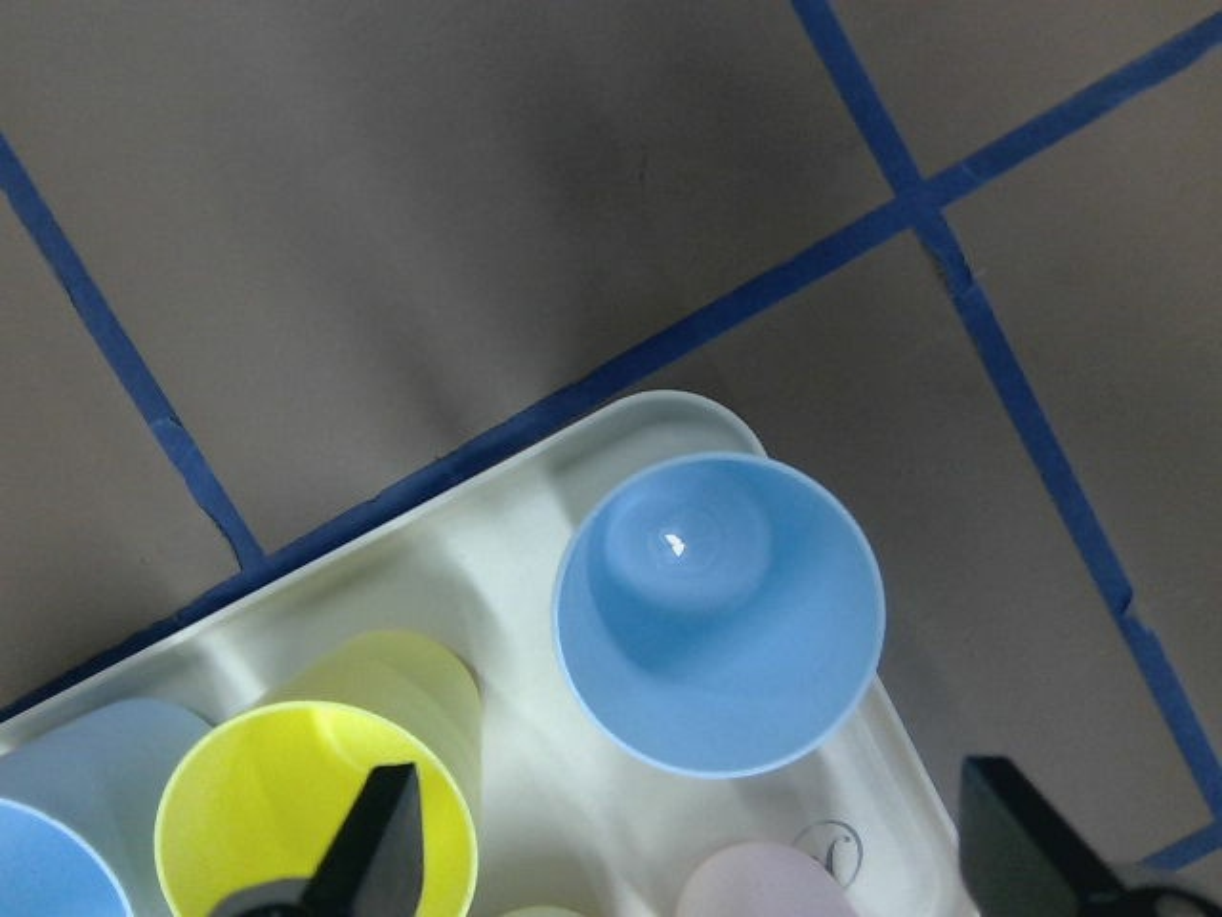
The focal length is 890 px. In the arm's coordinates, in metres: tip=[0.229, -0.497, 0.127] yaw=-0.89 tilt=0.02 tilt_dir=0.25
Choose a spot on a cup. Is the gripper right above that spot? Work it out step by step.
Cup: at (83, 784)
Going straight down, the gripper lands at: (654, 605)
Error right in the picture ≈ -0.149 m
Error up in the picture ≈ -0.028 m
Picture right, in the arm's axes = (cos(yaw), sin(yaw)) = (cos(-0.89), sin(-0.89)) = (0.629, -0.777)
Picture up, in the arm's axes = (-sin(yaw), cos(yaw)) = (0.777, 0.629)
Move = error right × picture right + error up × picture up = -0.149 × (0.629, -0.777) + (-0.028) × (0.777, 0.629) = (-0.115, 0.098) m
New position = tip + move = (0.229, -0.497) + (-0.115, 0.098) = (0.114, -0.399) m
Distance to move = √((-0.115)² + 0.098²) = 0.151 m
Lined up (within 0.02 m)? 0.151 ≥ 0.02, so no
